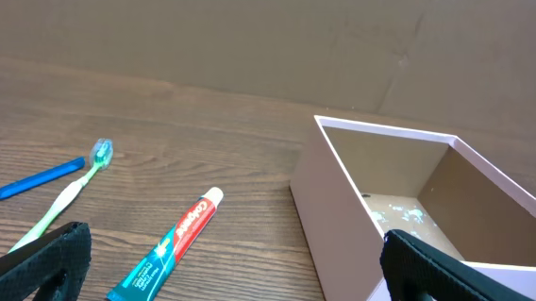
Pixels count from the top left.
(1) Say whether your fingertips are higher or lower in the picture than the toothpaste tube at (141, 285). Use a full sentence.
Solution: In the picture, the fingertips appear higher than the toothpaste tube at (141, 285).
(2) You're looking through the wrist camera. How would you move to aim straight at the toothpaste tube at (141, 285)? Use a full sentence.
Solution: The lateral and vertical move bringing the gripper in line with the toothpaste tube at (141, 285) is 7.3cm left and 14.0cm down.
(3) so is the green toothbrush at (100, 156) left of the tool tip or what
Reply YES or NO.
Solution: YES
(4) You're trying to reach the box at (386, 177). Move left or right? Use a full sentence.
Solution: To grasp the box at (386, 177), the jaws have to slide right.
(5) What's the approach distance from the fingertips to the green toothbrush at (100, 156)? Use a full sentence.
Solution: In the pointing direction, the distance still to close between the jaws and the green toothbrush at (100, 156) is 22.9cm.
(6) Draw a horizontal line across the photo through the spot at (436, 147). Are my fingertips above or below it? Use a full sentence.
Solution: In the photo, the fingertips are below the spot at (436, 147).
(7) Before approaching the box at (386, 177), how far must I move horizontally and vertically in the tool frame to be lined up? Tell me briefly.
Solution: Move 19.4cm right and 15.3cm down.
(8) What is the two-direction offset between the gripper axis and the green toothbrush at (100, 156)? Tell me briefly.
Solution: Move the gripper 15.3cm left and 10.5cm down.
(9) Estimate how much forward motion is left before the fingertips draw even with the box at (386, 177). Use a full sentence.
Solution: Along the gripper's pointing direction, the box at (386, 177) lies ahead of the fingertips by 25.6cm.
